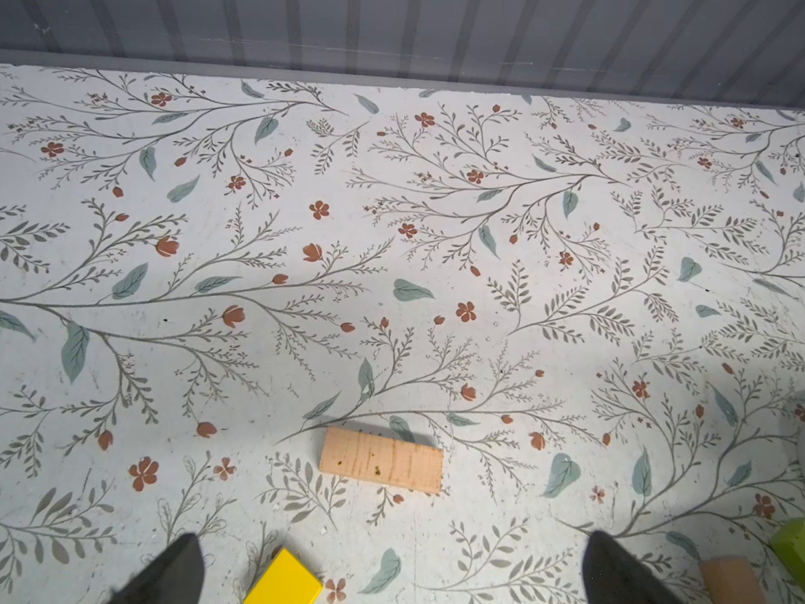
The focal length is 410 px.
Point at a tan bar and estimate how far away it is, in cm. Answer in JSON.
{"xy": [381, 469], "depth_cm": 24.9}
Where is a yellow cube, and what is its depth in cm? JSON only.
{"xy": [283, 594], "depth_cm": 21.6}
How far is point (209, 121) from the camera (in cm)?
35.8
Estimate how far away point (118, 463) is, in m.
0.24
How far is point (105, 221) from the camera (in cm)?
30.5
